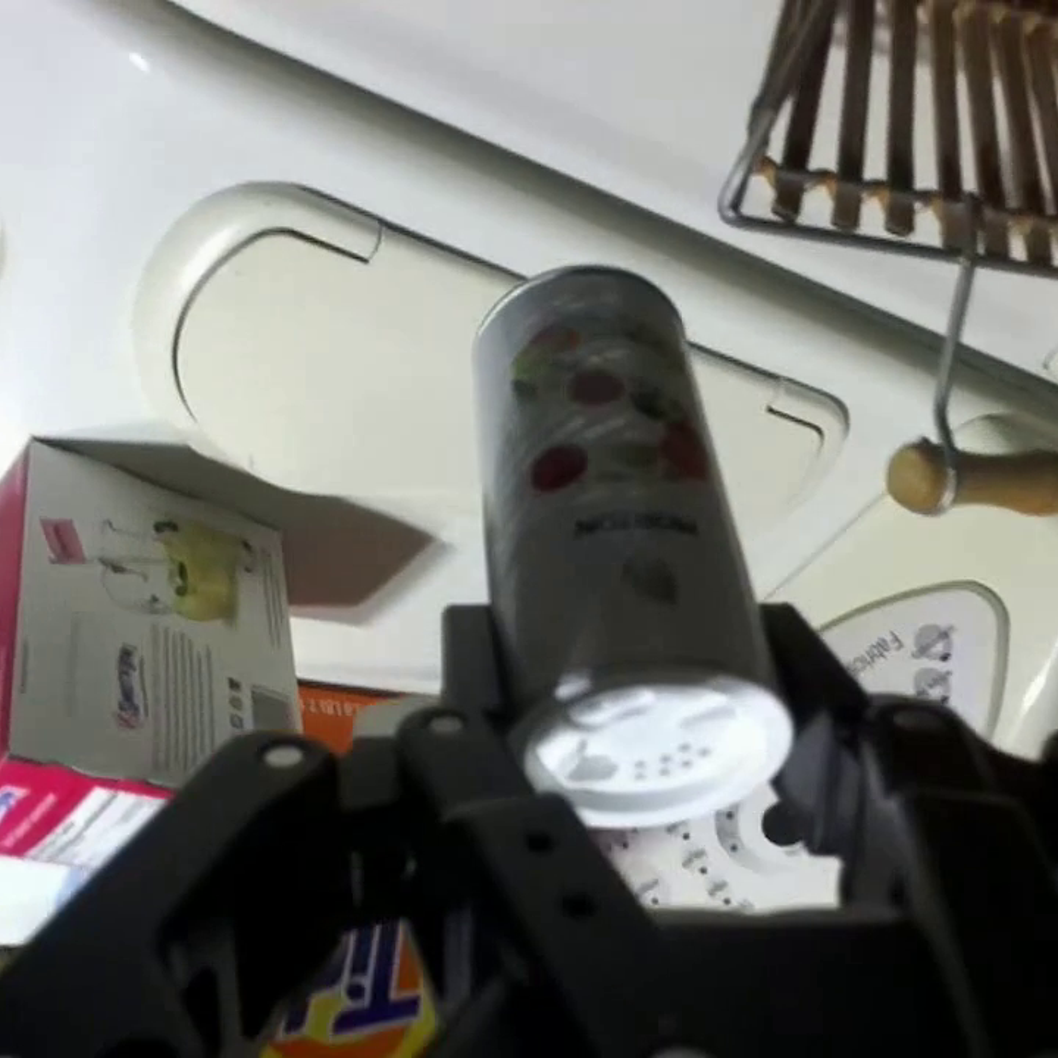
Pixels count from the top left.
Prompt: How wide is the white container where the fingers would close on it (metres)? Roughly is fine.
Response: Roughly 0.04 m

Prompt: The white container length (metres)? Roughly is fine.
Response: Roughly 0.10 m

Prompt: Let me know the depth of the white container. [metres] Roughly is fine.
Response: Roughly 0.16 m

